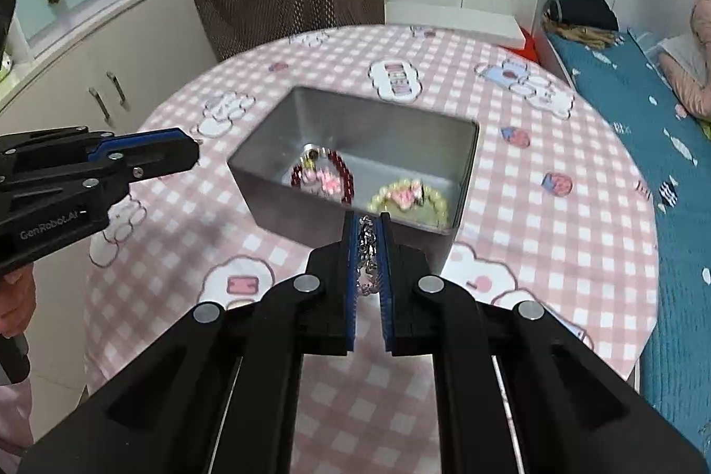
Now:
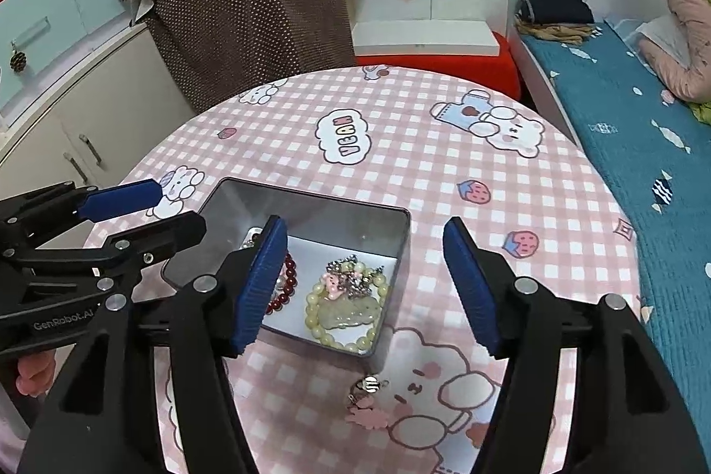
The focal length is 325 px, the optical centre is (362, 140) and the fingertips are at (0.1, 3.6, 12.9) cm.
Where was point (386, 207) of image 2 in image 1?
[458, 120]
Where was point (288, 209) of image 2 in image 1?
[352, 126]
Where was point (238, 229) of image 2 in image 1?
[293, 145]
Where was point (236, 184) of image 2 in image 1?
[307, 93]
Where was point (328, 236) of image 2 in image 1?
[389, 157]
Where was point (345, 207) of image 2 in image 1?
[418, 117]
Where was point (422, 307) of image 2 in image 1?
[473, 226]
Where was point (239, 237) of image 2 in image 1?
[294, 152]
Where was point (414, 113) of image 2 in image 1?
[460, 69]
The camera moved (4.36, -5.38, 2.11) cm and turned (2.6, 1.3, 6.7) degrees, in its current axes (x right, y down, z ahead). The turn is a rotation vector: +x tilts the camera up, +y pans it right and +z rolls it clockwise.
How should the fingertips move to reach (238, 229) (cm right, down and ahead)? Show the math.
Match in image 1: (293, 145)
Lens distortion: too large to triangulate
Depth by eye ≈ 25.2 cm
Right of the camera ≈ -10.5 cm
Down from the camera ≈ 7.5 cm
From the fingertips = (right, down, depth) - fingertips = (-10.5, 7.5, 25.2) - (0.1, 3.6, 12.9) = (-10.6, 3.9, 12.3) cm
If I closed now, would that point be between the fingertips? no
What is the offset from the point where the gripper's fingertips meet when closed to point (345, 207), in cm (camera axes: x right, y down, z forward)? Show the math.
Match in image 1: (418, 117)
Lens distortion: small
With the camera's turn undone = (418, 117) rotated by (-2.6, -1.3, -6.7) degrees = (408, 126)
Disparity in y = 126 - 207 = -81 px
Pixels from centre = 126 - 140 = -14 px
Depth = (focal length × move down - pixels from centre × move ahead) / disparity = (325 × (-5.38) - (-14) × 2.11) / (-81) = (-1748.5 - (-29.54)) / (-81) = -1718.96 / (-81) = 21.2 cm
Right of the camera = (x - centre x) × depth / focal length = (345 - 362) × 21.2 / 325 = -1.1 cm
Down from the camera = (y - centre y) × depth / focal length = (207 - 140) × 21.2 / 325 = 4.4 cm
From the fingertips = (right, down, depth) - fingertips = (-1.1, 4.4, 21.2) - (0.1, 3.6, 12.9) = (-1.2, 0.8, 8.3) cm
If I closed now, would that point be between the fingertips? no
